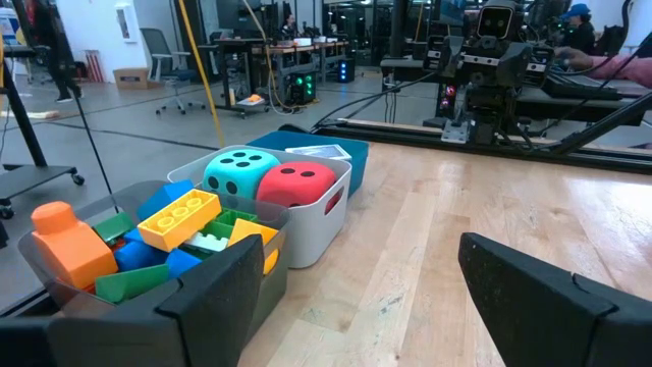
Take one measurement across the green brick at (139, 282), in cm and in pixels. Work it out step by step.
Actual size ≈ 5.1 cm
Endpoints: (96, 292), (167, 277)
Size in pixels = sqrt((167 - 96)^2 + (292 - 277)^2) = 73 px
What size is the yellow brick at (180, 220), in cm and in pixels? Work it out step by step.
Actual size ≈ 7.0 cm
Endpoints: (147, 243), (216, 196)
Size in pixels = sqrt((216 - 147)^2 + (243 - 196)^2) = 83 px
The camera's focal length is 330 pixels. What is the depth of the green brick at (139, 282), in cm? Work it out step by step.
Depth = focal length * actual size / size in pixels = 330 * 5.1 / 73 = 23.1 cm
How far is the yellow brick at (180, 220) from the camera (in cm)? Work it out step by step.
Depth = focal length * actual size / size in pixels = 330 * 7.0 / 83 = 27.8 cm
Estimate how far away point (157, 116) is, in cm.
442.5
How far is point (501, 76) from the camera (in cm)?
47.5
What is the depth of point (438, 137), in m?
0.762
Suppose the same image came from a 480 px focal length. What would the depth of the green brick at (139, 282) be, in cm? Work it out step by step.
Depth = focal length * actual size / size in pixels = 480 * 5.1 / 73 = 33.5 cm
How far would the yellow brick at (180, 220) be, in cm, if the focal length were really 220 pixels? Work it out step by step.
Depth = focal length * actual size / size in pixels = 220 * 7.0 / 83 = 18.6 cm
